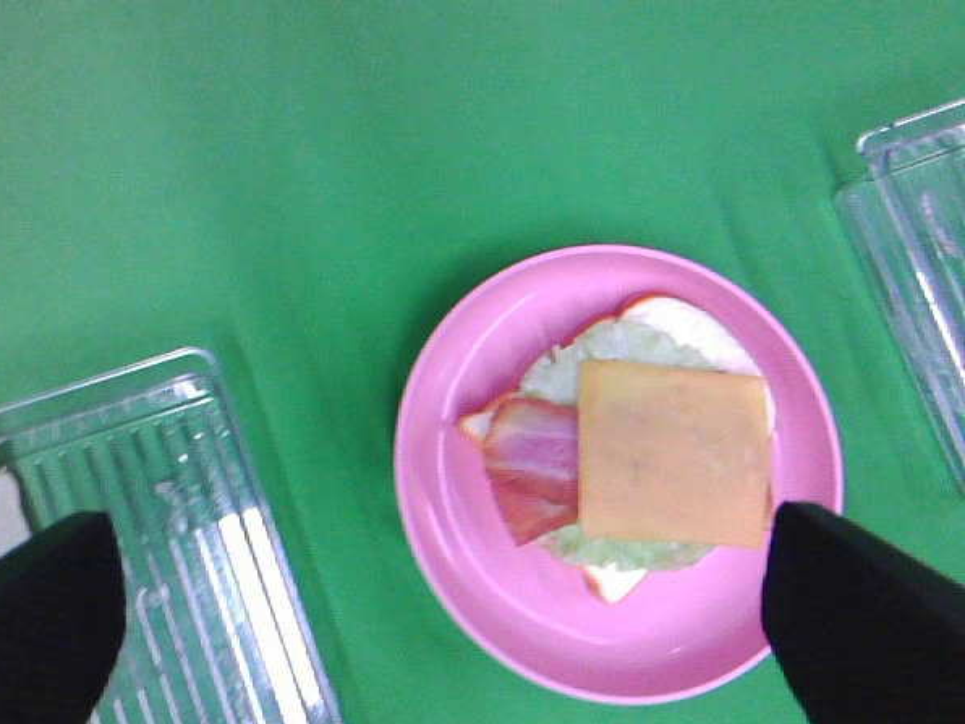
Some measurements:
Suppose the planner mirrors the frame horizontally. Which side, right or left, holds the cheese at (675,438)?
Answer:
left
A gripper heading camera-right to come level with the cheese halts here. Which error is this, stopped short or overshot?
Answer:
stopped short
